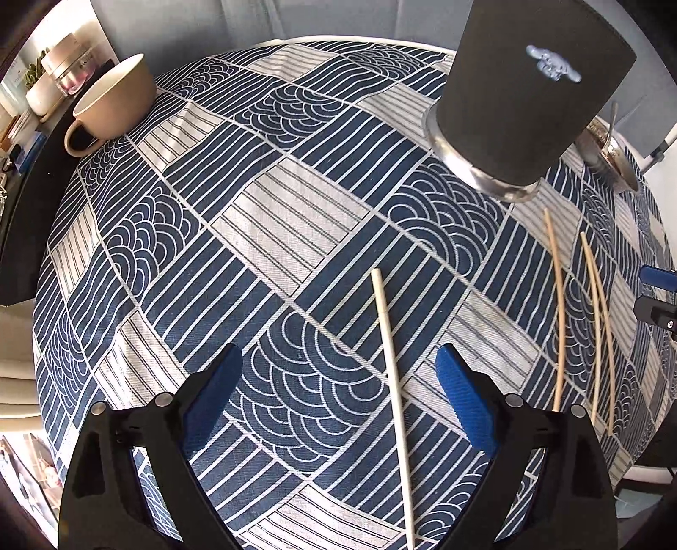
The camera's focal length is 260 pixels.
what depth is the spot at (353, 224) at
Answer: I'd say 15.1 centimeters.
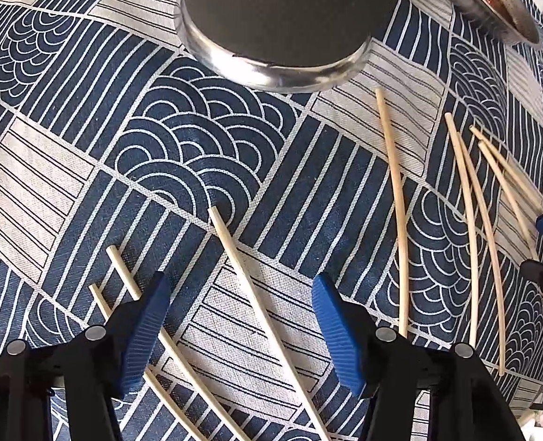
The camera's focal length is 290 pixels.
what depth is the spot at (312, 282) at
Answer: I'd say 12.4 centimeters.
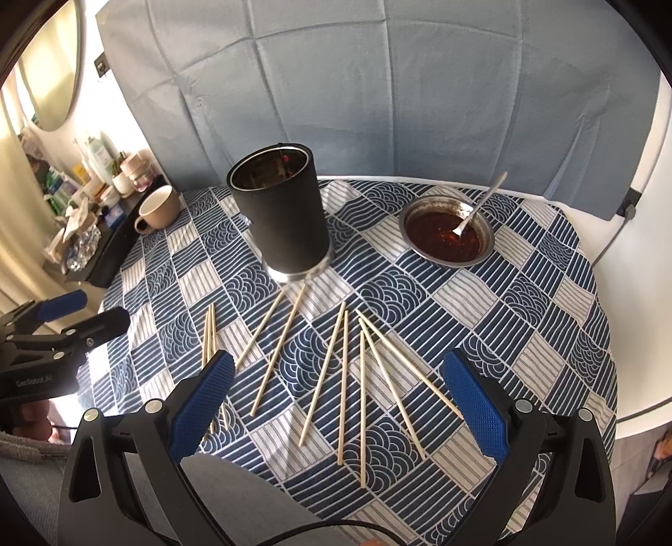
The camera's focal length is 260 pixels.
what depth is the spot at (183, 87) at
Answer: I'd say 33.4 centimeters.
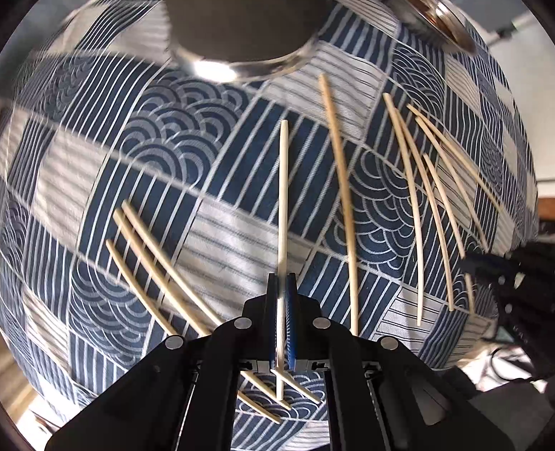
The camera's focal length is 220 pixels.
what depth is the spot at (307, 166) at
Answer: I'd say 13.1 centimeters.
